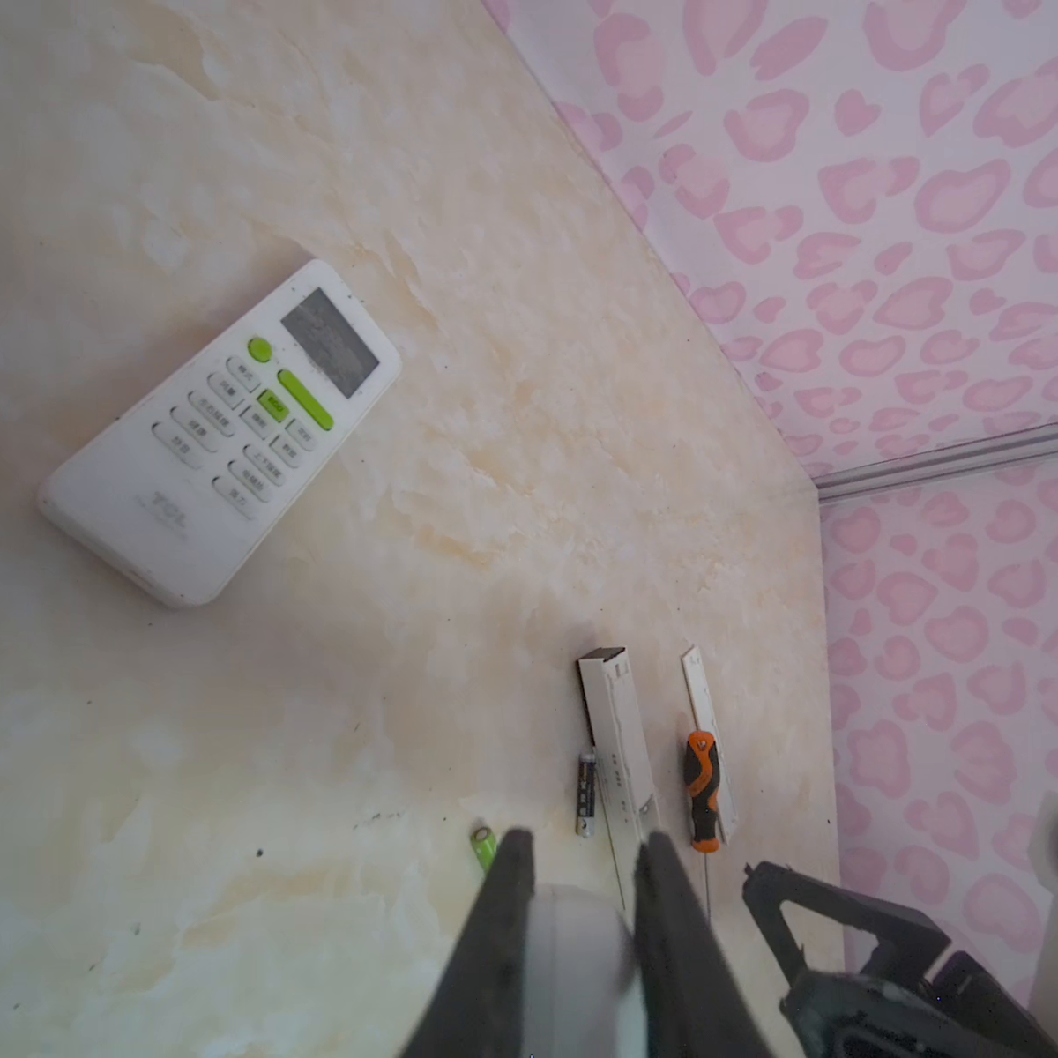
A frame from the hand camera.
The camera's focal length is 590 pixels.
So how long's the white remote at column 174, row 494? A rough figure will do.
Best guess, 14 centimetres.
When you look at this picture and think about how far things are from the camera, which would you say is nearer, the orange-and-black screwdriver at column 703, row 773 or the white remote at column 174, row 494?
The white remote is nearer the lens.
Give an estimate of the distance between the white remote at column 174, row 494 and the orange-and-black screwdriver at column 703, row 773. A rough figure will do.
roughly 38 centimetres
